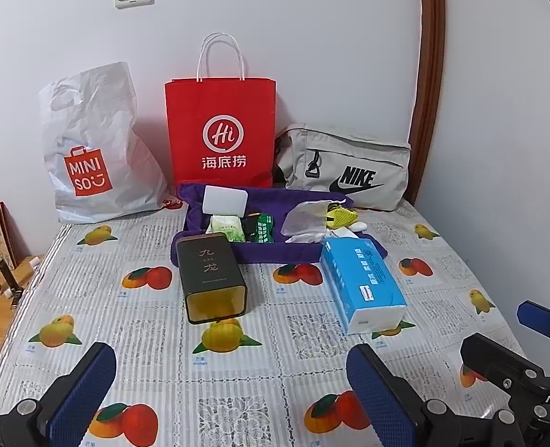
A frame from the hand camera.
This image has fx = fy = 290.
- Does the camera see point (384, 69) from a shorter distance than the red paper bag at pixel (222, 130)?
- nope
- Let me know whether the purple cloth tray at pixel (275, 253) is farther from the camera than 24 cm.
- yep
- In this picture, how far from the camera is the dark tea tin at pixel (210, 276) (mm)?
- 360 mm from the camera.
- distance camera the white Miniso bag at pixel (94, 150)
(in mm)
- It's roughly 441 mm from the lens.
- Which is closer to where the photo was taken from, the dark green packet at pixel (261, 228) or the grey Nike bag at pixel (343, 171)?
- The dark green packet, I think.
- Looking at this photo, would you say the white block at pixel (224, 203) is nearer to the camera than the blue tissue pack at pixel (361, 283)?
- nope
